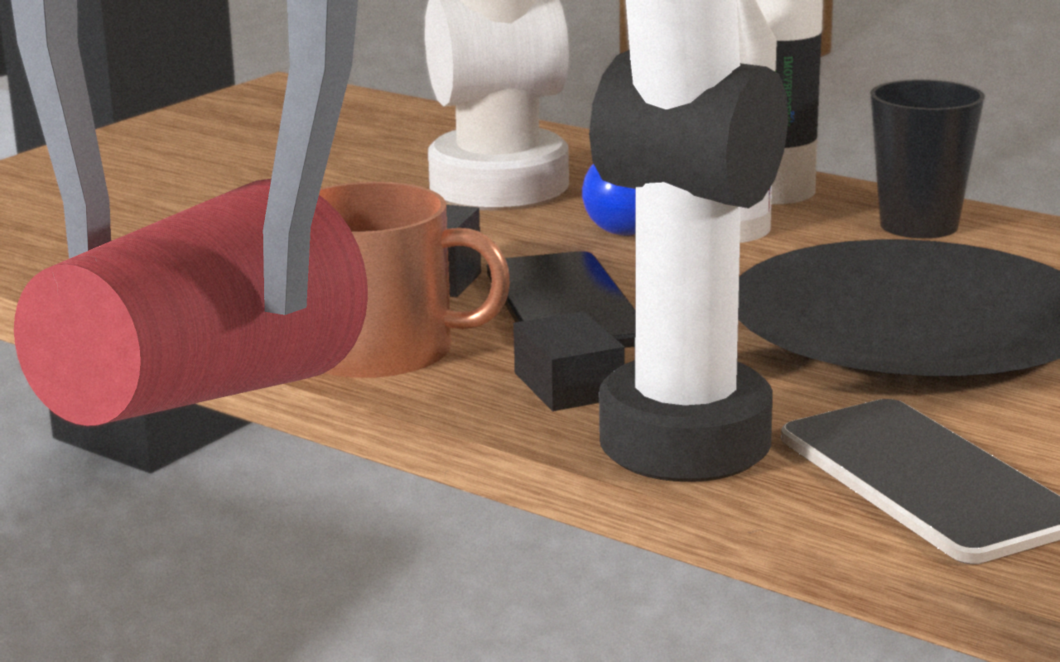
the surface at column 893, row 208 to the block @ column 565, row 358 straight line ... 34 cm
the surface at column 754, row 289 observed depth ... 114 cm
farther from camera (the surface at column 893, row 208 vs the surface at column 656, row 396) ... the surface at column 893, row 208
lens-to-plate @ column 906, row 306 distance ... 113 cm
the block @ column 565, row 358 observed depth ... 101 cm
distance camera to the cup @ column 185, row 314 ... 58 cm
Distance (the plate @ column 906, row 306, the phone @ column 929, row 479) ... 23 cm
